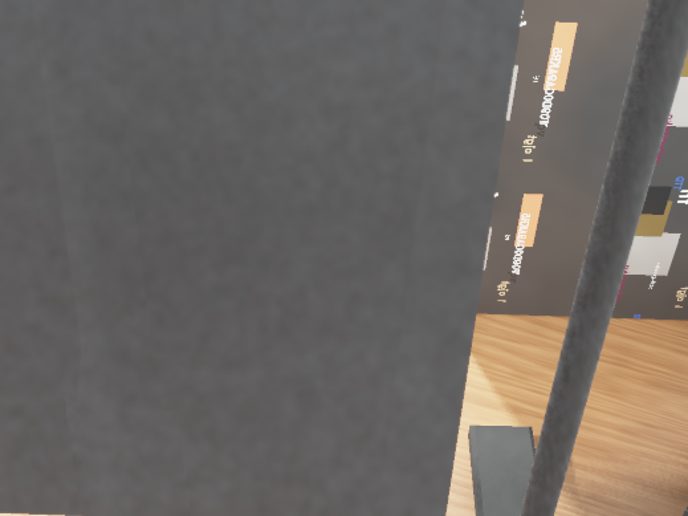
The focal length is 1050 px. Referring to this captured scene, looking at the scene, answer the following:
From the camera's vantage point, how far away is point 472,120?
0.27m

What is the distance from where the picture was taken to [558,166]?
0.50m

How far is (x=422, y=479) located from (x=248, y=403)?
0.07 m

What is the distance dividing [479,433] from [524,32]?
18.7 cm

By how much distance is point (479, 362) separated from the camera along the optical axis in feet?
1.79

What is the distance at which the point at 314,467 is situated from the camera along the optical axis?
362 millimetres

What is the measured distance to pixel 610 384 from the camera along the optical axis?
0.54 m

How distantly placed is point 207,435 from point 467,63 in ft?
0.53

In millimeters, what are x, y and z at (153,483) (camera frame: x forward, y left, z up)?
(367, 66, -78)

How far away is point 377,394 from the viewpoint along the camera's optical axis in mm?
336

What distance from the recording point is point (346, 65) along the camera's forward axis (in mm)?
256

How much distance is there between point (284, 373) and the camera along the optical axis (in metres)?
0.33

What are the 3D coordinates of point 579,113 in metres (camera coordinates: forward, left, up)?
(0.477, -0.108, 0.066)

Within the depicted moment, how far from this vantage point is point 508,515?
464 mm

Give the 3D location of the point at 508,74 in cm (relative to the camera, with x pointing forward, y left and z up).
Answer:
(25.8, -4.1, 4.5)

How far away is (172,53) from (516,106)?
0.825 feet

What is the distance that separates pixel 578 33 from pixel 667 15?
7.88 inches
